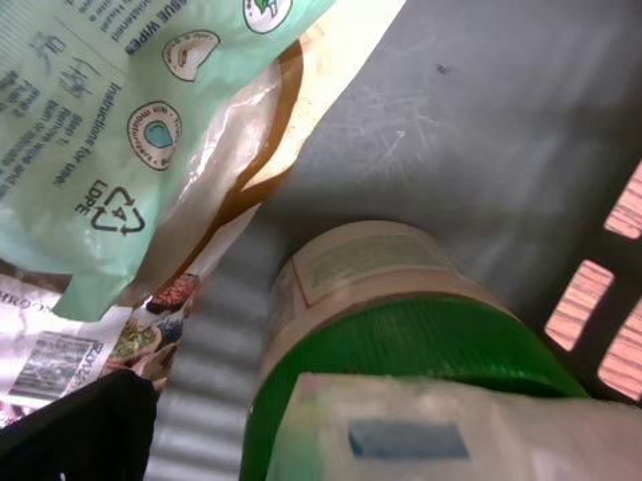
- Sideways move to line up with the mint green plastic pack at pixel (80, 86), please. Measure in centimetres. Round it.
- It's 5 centimetres left.
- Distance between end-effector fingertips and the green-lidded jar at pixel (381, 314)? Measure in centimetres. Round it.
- The gap is 2 centimetres.
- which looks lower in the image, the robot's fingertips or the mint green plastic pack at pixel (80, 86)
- The robot's fingertips are lower in the image.
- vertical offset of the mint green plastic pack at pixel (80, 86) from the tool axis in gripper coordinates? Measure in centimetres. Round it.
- Move 6 centimetres up.
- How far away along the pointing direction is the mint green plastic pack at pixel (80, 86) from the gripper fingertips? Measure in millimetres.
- Roughly 12 millimetres ahead of the tips.
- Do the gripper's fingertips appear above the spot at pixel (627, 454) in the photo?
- Yes.
